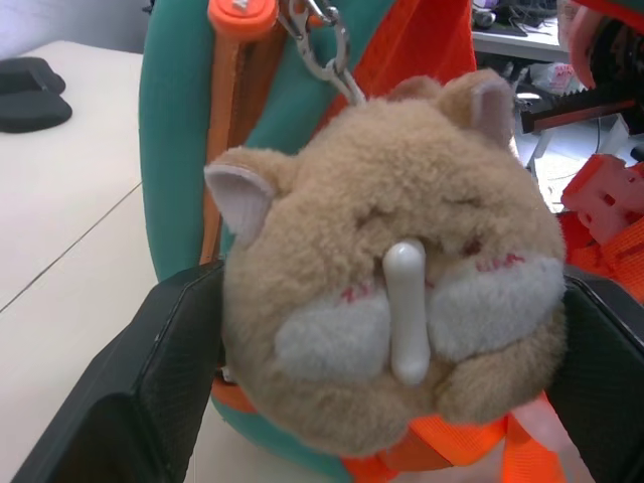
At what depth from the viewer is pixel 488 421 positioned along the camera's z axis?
7.7 centimetres

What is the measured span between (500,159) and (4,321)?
1.105ft

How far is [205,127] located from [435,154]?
0.065 meters

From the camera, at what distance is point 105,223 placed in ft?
1.184

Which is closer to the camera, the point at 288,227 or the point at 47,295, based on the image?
the point at 288,227

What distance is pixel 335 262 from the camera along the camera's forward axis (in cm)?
7.3

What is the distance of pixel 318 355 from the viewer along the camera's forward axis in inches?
2.92

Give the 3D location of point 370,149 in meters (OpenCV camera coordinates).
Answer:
(0.009, -0.018, 0.075)

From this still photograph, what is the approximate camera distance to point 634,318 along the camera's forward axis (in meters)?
0.067

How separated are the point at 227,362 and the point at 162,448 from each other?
26 mm

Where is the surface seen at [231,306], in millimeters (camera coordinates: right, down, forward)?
(-19, 13, 82)

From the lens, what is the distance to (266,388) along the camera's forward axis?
7.9cm

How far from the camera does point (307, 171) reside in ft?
0.260

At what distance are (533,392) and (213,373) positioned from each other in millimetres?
66

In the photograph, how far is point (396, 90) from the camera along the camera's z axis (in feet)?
0.311

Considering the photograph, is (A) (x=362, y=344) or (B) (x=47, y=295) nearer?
(A) (x=362, y=344)

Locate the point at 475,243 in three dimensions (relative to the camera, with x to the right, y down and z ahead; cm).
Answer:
(2.8, 0.0, 7.3)

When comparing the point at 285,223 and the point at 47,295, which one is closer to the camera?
the point at 285,223

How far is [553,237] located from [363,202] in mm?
38

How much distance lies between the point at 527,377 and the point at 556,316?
0.044 ft

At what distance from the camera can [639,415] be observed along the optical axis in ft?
0.204
